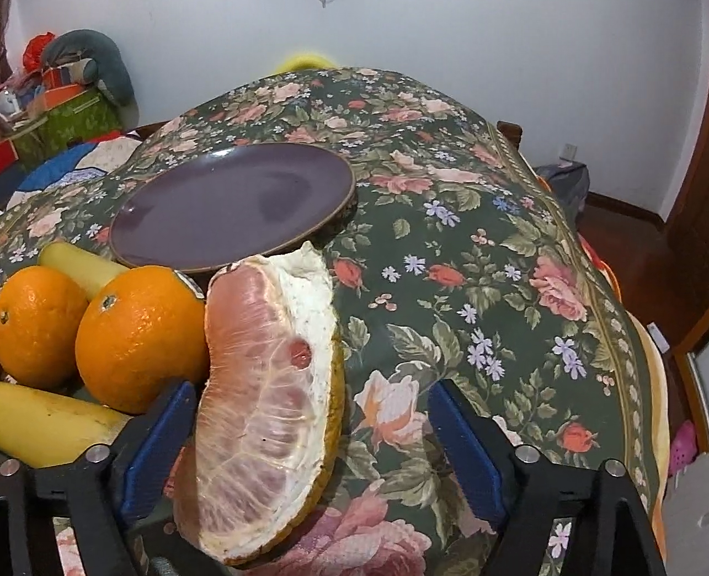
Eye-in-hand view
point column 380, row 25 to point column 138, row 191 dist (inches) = 51.2
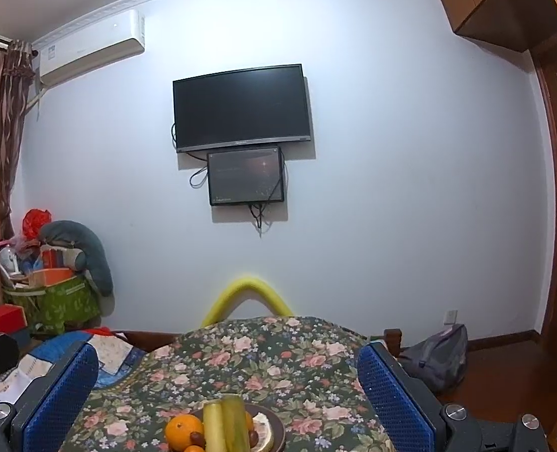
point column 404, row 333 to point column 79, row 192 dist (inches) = 88.5
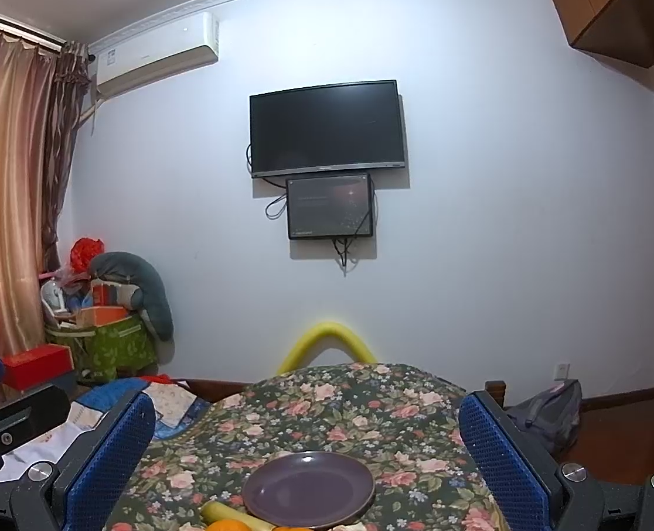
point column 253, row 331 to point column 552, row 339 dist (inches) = 61.5
